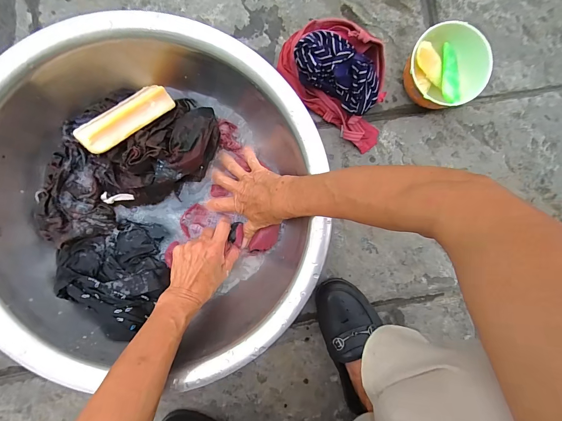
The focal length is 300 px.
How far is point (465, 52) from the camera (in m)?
0.418
